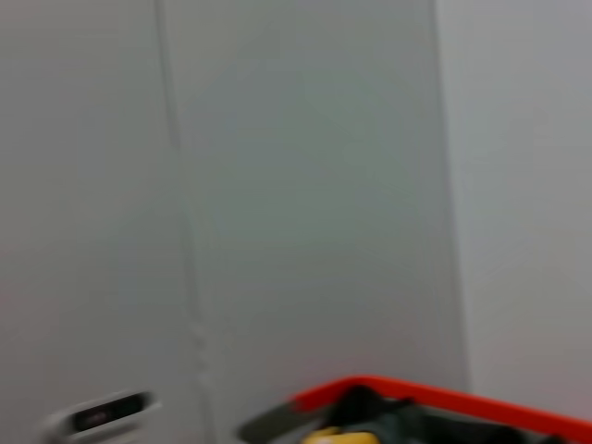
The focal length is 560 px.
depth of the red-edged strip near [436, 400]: 27.6 inches
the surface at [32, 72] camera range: 26.6 inches
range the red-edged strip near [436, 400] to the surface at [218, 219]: 14.2 inches
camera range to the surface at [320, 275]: 30.6 inches
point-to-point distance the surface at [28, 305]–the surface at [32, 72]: 11.1 inches
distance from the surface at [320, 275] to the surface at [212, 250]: 6.1 inches
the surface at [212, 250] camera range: 29.1 inches
